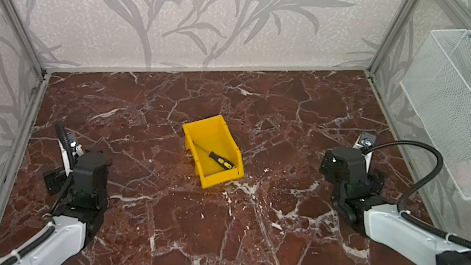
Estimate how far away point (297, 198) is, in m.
0.94
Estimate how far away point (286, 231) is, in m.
0.88
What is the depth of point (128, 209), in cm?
91.8
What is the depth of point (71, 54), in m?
1.23
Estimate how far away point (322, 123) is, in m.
1.10
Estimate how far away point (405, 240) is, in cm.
54.7
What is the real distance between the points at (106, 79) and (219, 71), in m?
0.39
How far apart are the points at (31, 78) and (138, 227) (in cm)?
68.9
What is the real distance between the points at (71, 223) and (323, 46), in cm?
99.1
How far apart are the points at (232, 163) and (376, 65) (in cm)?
67.4
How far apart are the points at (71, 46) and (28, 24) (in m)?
0.15
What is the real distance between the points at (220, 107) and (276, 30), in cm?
31.9
